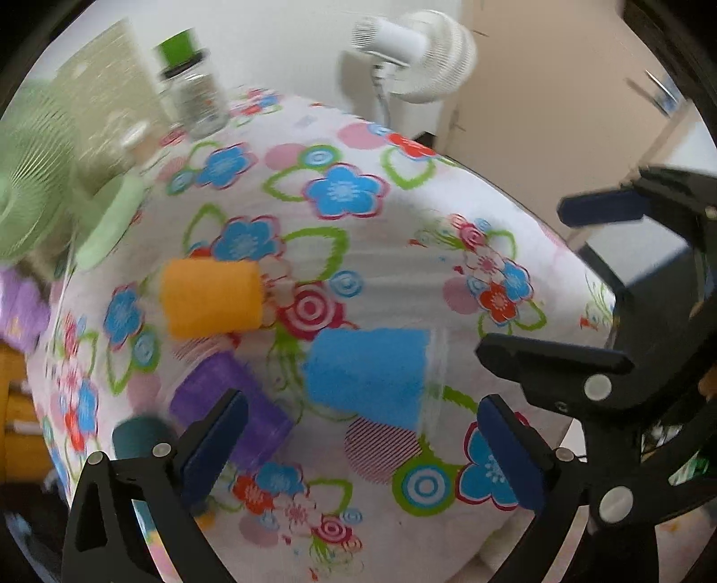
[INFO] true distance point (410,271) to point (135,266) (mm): 320
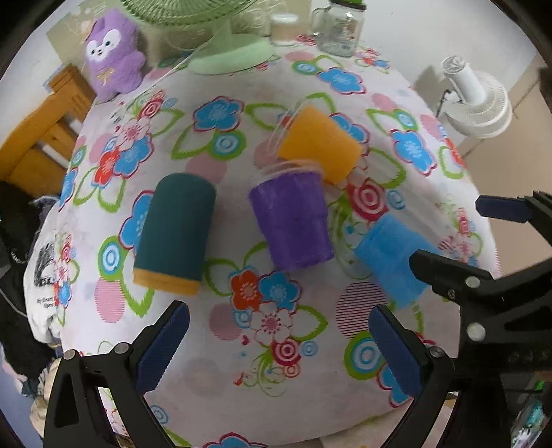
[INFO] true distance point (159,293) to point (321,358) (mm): 182
